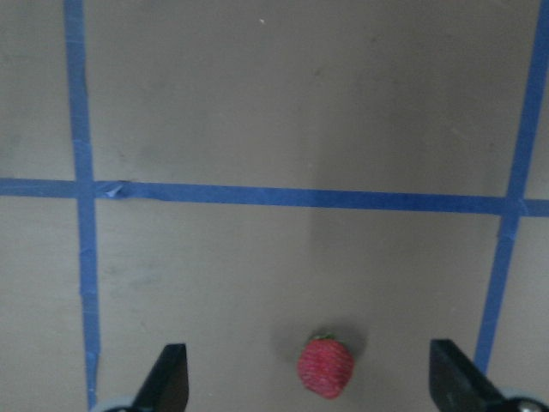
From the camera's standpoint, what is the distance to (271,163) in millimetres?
215

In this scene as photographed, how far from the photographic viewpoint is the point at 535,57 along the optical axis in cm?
20.1

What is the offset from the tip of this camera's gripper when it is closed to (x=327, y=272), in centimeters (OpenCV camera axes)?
(1.7, -2.0, 6.9)

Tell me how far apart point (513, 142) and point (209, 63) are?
0.17m

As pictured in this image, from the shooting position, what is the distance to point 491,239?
0.734 feet

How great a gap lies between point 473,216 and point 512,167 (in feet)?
0.11

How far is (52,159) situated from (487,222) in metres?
0.24

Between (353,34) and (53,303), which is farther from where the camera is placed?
(53,303)

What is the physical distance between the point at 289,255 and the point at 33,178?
14.8 cm

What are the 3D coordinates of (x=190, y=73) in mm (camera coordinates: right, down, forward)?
(-44, -69, 205)

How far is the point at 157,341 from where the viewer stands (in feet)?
0.79

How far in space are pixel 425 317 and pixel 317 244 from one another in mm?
79

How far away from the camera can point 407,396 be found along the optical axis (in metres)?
0.25

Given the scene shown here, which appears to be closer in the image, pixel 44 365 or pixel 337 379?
pixel 337 379

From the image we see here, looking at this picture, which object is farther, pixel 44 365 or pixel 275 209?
pixel 44 365

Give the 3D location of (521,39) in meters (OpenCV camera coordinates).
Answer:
(0.123, -0.085, 0.199)

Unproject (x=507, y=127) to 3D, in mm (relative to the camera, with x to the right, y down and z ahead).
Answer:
(122, -42, 209)

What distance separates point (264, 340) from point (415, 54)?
179 mm

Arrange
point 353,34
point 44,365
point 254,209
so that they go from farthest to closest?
point 44,365 > point 254,209 > point 353,34

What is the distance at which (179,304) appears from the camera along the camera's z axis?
0.23m

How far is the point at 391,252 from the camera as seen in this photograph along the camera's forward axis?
226 millimetres

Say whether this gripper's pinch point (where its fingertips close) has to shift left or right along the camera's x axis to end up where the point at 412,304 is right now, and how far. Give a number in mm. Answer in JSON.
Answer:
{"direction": "right", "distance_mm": 68}

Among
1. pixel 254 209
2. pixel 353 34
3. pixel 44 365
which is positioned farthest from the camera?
pixel 44 365

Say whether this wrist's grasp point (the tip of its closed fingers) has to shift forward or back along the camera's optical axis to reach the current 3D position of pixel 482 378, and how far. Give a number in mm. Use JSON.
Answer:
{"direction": "back", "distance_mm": 45}

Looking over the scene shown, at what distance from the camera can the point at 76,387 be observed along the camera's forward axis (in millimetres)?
248

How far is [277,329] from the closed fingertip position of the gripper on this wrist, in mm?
80

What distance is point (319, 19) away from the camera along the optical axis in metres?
0.20
